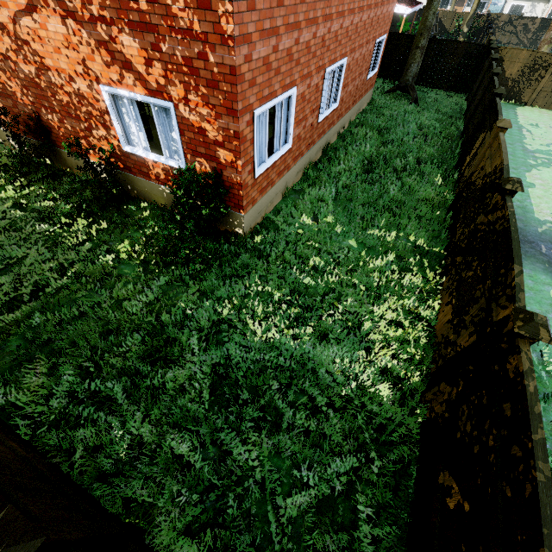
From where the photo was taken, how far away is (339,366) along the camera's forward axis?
4836mm

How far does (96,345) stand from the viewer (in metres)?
5.05

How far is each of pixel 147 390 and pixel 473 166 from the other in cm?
943

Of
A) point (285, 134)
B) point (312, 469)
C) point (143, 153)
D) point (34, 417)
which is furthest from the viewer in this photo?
point (285, 134)

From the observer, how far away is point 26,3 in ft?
17.9

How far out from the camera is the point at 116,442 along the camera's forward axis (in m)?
4.06

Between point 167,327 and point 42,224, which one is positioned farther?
point 42,224

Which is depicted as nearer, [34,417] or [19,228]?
[34,417]

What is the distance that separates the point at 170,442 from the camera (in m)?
4.07

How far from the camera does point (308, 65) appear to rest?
670 centimetres

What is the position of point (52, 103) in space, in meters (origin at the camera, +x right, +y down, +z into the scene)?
(-5.78, -4.44, 7.13)

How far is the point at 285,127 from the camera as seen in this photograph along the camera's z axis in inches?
283

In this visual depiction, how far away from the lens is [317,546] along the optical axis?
3.36 meters

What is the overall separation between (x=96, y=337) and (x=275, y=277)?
3631 mm

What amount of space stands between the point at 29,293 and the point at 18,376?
76.0 inches

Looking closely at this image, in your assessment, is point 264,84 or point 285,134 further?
point 285,134

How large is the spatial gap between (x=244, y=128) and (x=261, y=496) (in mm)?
6016

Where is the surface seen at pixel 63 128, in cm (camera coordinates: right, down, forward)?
(-586, -405, 761)

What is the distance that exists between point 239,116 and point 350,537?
657 centimetres

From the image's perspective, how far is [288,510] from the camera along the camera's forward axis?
357cm

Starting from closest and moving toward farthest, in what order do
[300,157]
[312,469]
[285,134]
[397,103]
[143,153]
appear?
[312,469] → [143,153] → [285,134] → [300,157] → [397,103]

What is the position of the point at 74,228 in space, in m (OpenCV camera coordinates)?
(-5.14, -1.20, 7.04)

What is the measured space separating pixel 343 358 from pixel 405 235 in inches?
169
